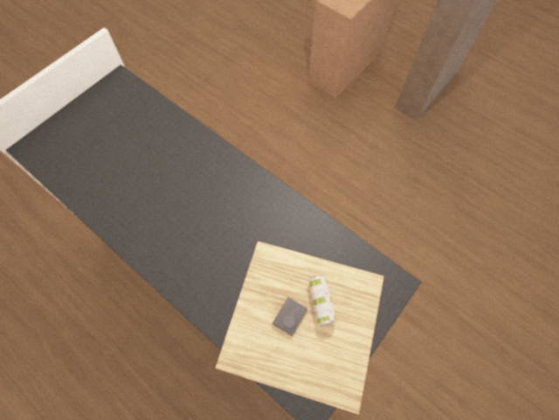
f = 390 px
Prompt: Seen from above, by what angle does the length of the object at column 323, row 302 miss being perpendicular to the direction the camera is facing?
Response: Roughly 80 deg

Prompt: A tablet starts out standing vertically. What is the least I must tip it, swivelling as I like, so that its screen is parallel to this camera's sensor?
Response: Roughly 65 deg

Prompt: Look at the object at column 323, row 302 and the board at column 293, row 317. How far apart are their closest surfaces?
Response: Roughly 0.018 meters

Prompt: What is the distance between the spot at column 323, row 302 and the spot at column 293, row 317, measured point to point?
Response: Roughly 0.097 meters

